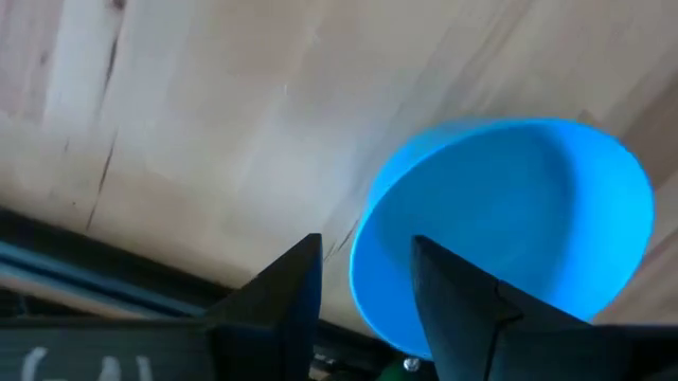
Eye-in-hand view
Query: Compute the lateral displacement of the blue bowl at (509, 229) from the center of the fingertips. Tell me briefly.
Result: 3.1 in right, more or less.
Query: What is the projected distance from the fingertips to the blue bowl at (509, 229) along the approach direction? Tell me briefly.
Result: Looks like 2.8 in.
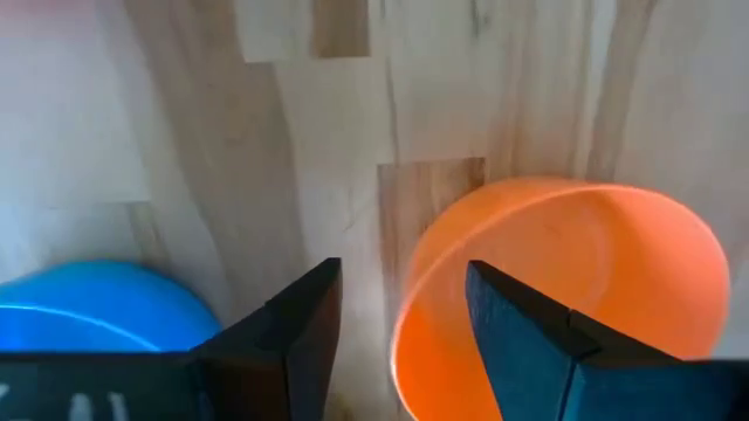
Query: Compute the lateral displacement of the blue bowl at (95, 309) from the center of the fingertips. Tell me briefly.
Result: 4.1 in left, more or less.
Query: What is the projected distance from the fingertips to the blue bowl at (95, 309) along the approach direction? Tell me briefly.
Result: Looks like 0.4 in.
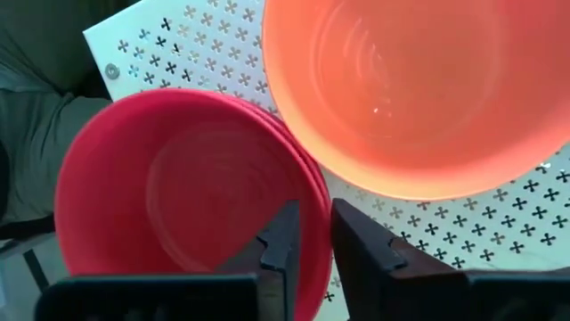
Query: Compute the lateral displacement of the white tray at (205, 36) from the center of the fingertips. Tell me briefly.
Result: 2.4 in left, more or less.
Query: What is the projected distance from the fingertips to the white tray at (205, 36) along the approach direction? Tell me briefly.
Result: Looks like 3.5 in.
